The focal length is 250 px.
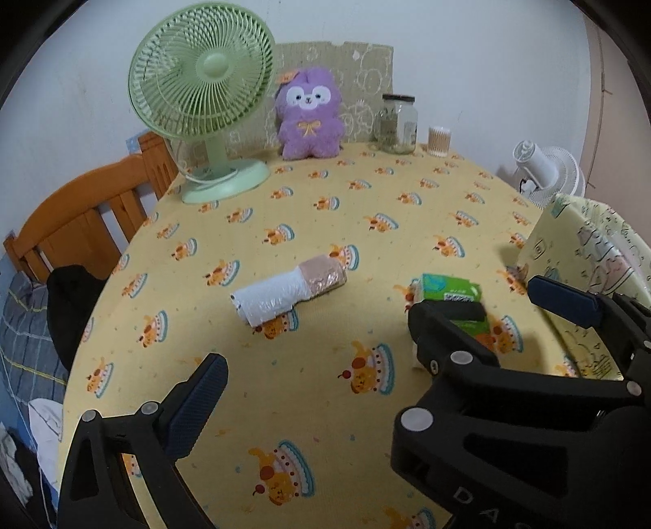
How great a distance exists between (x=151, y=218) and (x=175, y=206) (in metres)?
0.047

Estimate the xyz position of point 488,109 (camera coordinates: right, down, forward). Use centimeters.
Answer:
(49.6, -54.4, 51.3)

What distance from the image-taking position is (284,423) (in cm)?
13.2

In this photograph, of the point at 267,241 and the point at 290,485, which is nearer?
the point at 290,485

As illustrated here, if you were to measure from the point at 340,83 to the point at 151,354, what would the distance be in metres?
0.625

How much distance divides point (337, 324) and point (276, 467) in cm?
11.0

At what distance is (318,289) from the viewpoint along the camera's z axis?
0.638ft

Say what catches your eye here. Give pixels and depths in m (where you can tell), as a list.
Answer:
- cotton swab tub (438, 140): 0.471 m
- white fan (545, 171)
- glass jar (396, 123)
- wooden chair (81, 212)
- green desk fan (203, 81)
- pack (447, 287): 0.172 m

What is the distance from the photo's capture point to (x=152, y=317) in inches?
7.57

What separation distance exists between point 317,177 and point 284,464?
39.4 centimetres

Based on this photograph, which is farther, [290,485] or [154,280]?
[154,280]

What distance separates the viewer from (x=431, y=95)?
48.6 cm

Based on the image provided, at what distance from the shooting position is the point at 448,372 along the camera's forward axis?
0.061 meters

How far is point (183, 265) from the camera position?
0.243m

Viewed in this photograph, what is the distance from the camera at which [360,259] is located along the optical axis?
234 millimetres

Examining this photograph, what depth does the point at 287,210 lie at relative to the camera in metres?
0.312

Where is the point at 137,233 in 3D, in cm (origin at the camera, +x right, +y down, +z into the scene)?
(-30.5, -8.1, 30.9)

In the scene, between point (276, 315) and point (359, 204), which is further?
point (359, 204)
